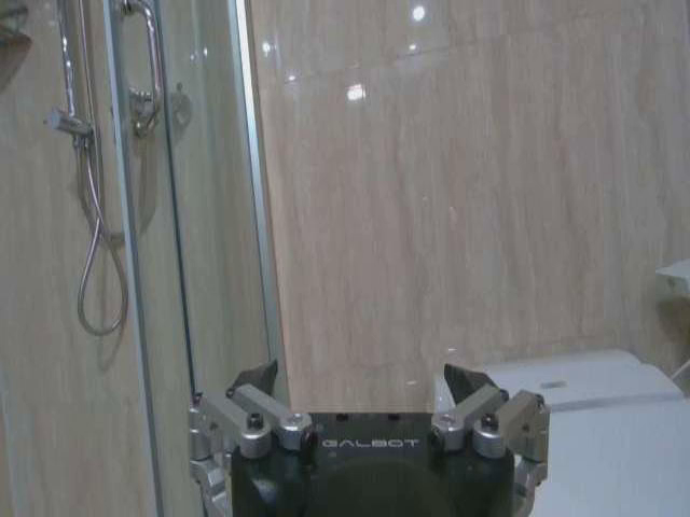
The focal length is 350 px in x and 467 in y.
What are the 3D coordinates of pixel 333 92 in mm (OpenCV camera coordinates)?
(-25, -329, 901)

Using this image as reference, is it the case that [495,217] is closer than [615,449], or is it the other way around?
[615,449]

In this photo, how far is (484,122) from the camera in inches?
33.76

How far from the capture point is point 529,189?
836 mm

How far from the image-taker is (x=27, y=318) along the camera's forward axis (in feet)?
3.261

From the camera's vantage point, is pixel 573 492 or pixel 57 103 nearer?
pixel 573 492

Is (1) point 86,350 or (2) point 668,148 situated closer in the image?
(2) point 668,148

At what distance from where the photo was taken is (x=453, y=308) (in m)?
0.845

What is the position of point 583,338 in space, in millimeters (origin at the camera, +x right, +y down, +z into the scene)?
(558, 132, 801)

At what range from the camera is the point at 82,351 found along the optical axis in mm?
968

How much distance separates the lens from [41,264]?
0.985 m

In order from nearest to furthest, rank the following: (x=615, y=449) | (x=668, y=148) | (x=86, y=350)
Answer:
(x=615, y=449) → (x=668, y=148) → (x=86, y=350)

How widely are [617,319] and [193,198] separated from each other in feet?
3.008

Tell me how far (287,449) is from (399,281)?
75.4cm

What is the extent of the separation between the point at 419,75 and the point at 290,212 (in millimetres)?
418

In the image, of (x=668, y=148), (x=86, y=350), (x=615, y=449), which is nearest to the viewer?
(x=615, y=449)

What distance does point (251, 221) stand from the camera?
85.0 cm

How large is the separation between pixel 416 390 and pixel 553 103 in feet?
2.021

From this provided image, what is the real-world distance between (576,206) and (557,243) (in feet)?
0.259

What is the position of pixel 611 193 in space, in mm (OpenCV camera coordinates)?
(625, -121, 801)

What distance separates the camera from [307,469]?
0.383 ft

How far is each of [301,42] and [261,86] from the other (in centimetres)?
13.5

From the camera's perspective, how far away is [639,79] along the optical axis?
31.59 inches
